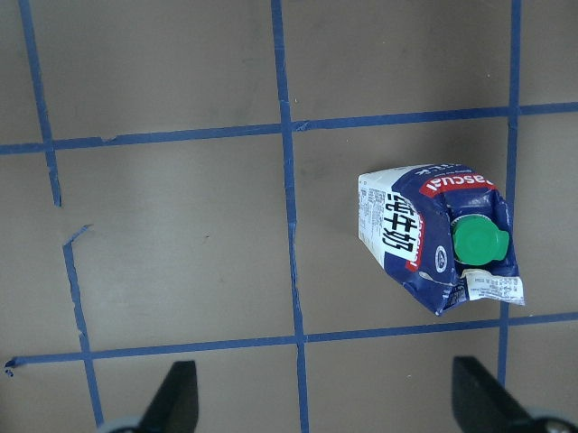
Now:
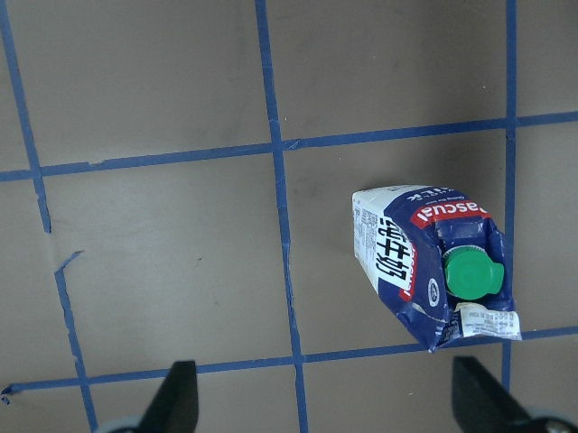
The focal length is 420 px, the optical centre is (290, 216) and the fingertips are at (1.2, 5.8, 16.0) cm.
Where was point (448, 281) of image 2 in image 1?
[456, 247]
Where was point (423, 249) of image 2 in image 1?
[431, 218]
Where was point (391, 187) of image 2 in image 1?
[397, 168]
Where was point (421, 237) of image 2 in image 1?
[430, 206]
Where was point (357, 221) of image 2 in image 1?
[362, 201]
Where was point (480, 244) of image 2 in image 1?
[487, 213]
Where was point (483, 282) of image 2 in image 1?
[489, 248]
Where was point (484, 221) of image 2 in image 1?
[490, 192]
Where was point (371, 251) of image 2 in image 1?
[378, 227]
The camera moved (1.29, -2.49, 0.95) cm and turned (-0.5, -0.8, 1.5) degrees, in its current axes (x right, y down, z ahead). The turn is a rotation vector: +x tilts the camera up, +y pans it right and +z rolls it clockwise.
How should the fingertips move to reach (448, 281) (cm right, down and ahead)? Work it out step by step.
Same point in image 1: (456, 247)
Lens distortion: small
Without the rotation = (456, 247) rotated by (0.5, 0.8, -1.5) degrees = (463, 239)
Parallax in y = 239 - 281 = -42 px
Pixels from centre = 239 - 216 = 23 px
Depth = (focal length * move down - pixels from centre * move ahead) / parallax = (420 * (-2.49) - 23 * 0.95) / (-42) = (-1045.8 - 21.85) / (-42) = -1067.65 / (-42) = 25.4 cm
Right of the camera = (x - centre x) * depth / focal length = (448 - 290) * 25.4 / 420 = 9.6 cm
Down from the camera = (y - centre y) * depth / focal length = (281 - 216) * 25.4 / 420 = 3.9 cm
From the fingertips = (right, down, depth) - fingertips = (9.6, 3.9, 25.4) - (1.2, 5.8, 16.0) = (8.4, -1.9, 9.4) cm
Between the fingers? no
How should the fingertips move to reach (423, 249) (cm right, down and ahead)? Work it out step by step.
Same point in image 1: (431, 218)
Lens distortion: small
Without the rotation = (431, 218) rotated by (0.5, 0.8, -1.5) degrees = (438, 211)
Parallax in y = 211 - 249 = -38 px
Pixels from centre = 211 - 216 = -5 px
Depth = (focal length * move down - pixels from centre * move ahead) / parallax = (420 * (-2.49) - (-5) * 0.95) / (-38) = (-1045.8 - (-4.75)) / (-38) = -1041.05 / (-38) = 27.4 cm
Right of the camera = (x - centre x) * depth / focal length = (423 - 290) * 27.4 / 420 = 8.7 cm
Down from the camera = (y - centre y) * depth / focal length = (249 - 216) * 27.4 / 420 = 2.2 cm
From the fingertips = (right, down, depth) - fingertips = (8.7, 2.2, 27.4) - (1.2, 5.8, 16.0) = (7.5, -3.6, 11.4) cm
Between the fingers? no
